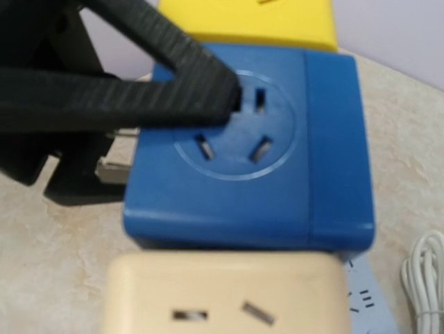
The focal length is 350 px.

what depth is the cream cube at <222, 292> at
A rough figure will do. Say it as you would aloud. seven centimetres
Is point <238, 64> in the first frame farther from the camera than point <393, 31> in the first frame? no
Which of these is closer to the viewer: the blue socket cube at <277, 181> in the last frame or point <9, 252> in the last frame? the blue socket cube at <277, 181> in the last frame
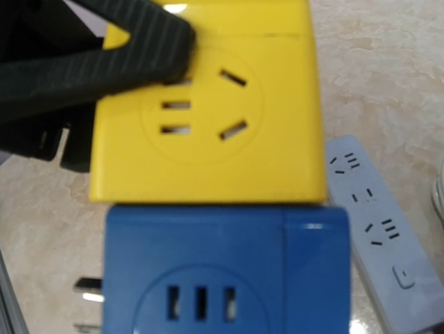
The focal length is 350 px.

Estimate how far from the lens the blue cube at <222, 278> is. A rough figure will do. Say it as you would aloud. seven centimetres
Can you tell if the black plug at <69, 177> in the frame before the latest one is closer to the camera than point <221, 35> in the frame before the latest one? no
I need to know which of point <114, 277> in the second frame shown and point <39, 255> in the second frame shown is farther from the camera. point <39, 255> in the second frame shown
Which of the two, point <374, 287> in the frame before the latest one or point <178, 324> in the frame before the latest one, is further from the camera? point <374, 287> in the frame before the latest one
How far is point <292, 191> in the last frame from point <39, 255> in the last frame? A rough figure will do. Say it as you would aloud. thirty-nine centimetres
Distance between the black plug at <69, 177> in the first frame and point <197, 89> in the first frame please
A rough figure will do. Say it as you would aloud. nine centimetres
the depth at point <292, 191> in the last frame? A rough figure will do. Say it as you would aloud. eight centimetres
